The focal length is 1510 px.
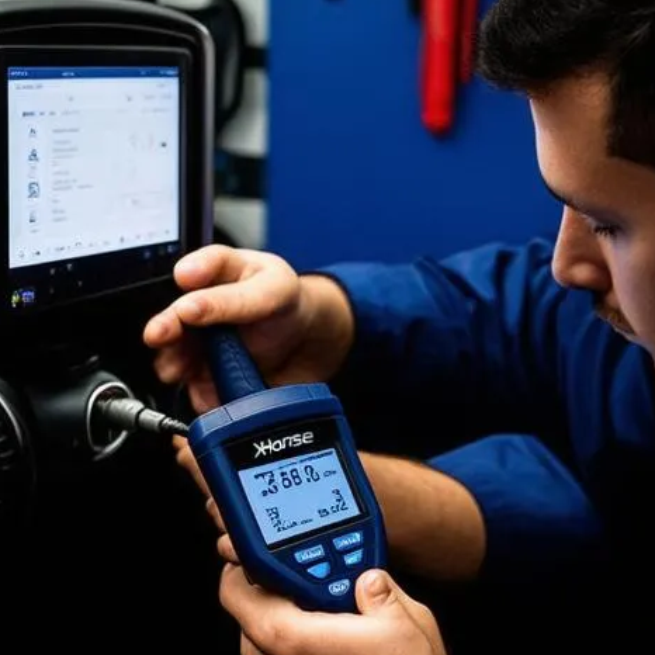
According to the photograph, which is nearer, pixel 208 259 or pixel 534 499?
pixel 208 259

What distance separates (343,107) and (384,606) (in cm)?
183

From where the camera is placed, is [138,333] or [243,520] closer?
[243,520]

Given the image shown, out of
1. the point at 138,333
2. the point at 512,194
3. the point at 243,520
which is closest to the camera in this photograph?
the point at 243,520

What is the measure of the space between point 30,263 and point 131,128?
0.15 metres

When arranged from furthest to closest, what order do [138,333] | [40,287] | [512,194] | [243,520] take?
[512,194] → [138,333] → [40,287] → [243,520]

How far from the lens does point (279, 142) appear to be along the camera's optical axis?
2625mm

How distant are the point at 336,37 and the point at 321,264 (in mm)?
379

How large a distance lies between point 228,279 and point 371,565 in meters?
0.31

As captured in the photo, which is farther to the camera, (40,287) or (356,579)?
(40,287)

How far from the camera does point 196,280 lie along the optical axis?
3.44ft

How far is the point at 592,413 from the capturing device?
125cm

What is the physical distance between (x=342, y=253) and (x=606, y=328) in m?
1.40

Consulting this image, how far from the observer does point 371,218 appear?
2577 millimetres

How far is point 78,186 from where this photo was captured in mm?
1071

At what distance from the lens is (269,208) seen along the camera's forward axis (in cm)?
267

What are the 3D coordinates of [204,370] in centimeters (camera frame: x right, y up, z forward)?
(-9, -3, 107)

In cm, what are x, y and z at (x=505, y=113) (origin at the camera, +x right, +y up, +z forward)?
(29, 34, 245)

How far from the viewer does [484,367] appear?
4.32ft

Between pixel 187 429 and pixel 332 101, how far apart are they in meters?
1.71

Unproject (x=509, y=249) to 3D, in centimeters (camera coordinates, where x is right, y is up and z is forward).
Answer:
(16, 7, 136)

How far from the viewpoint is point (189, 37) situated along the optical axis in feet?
3.94

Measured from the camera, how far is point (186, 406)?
1.29 meters
